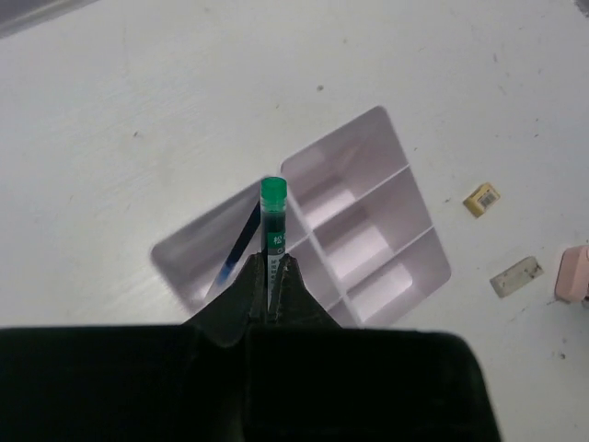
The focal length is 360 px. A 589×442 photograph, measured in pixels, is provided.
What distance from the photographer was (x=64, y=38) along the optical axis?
387mm

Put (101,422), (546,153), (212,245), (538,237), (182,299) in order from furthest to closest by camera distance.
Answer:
(546,153), (538,237), (212,245), (182,299), (101,422)

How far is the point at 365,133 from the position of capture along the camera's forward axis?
0.945 ft

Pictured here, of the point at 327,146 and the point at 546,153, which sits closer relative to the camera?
the point at 327,146

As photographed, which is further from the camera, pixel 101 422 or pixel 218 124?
pixel 218 124

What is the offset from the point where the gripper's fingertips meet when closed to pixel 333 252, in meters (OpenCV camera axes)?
(0.052, 0.012, 0.214)

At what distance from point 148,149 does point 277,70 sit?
168 millimetres

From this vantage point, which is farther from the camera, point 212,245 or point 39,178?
point 39,178

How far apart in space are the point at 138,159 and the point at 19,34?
7.54 inches

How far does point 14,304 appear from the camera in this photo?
322 millimetres

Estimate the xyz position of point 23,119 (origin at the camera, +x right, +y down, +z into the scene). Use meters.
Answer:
(-0.267, -0.106, 0.361)

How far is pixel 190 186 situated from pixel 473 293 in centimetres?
31.2

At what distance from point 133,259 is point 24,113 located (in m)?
0.190

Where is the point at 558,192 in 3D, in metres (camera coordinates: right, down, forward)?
(0.314, -0.037, 0.414)

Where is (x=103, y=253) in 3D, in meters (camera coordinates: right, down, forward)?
(-0.175, 0.028, 0.341)

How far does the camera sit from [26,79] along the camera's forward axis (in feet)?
1.217

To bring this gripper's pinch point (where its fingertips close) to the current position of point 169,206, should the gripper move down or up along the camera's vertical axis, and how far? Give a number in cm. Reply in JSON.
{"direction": "up", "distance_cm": 3.4}

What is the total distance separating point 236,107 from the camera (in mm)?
392

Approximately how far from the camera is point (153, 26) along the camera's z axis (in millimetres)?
402

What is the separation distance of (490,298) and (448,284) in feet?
0.155

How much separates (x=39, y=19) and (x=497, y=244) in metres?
0.555

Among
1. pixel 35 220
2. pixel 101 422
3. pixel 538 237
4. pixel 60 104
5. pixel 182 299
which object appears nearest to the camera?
pixel 101 422

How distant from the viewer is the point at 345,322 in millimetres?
279

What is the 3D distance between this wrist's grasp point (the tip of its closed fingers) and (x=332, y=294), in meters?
0.133

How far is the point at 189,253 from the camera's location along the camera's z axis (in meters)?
0.256

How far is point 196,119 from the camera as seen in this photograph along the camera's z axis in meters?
0.383

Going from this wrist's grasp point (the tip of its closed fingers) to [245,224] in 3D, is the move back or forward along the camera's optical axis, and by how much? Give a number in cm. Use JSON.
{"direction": "forward", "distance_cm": 12.1}
